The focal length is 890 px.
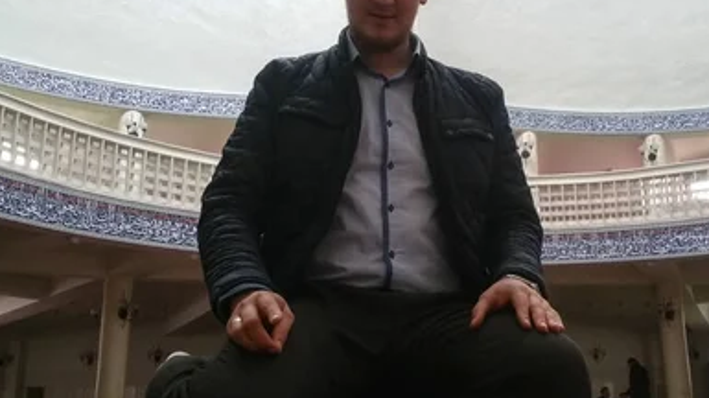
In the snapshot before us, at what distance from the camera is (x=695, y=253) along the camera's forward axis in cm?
780

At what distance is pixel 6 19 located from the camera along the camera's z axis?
979cm

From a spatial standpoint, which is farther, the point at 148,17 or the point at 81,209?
the point at 148,17

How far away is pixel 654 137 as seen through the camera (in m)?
10.3

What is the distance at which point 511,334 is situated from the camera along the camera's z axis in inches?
59.7

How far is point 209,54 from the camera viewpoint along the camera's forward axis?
1083 cm

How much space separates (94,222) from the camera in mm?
7202

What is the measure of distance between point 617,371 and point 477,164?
10516mm

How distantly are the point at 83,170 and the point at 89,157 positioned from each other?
0.13m

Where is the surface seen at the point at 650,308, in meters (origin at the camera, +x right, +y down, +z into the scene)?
(3.57, 1.32, 10.50)

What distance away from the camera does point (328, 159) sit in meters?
1.74

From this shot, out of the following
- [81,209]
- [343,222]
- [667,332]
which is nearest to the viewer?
[343,222]

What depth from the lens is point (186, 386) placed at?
147 centimetres

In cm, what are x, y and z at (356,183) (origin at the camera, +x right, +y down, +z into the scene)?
(0, -3, 180)

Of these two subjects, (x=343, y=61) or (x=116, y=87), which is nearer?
(x=343, y=61)

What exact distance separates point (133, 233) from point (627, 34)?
6.66 metres

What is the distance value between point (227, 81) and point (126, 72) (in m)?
1.16

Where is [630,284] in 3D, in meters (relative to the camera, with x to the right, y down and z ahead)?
(2.98, 0.93, 9.42)

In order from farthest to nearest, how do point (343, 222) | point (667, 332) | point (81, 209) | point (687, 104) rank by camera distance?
point (687, 104) → point (667, 332) → point (81, 209) → point (343, 222)

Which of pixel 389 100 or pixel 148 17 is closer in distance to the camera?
pixel 389 100

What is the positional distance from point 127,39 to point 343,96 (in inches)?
361

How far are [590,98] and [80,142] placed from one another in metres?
6.30

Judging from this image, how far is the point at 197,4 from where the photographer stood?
1100cm
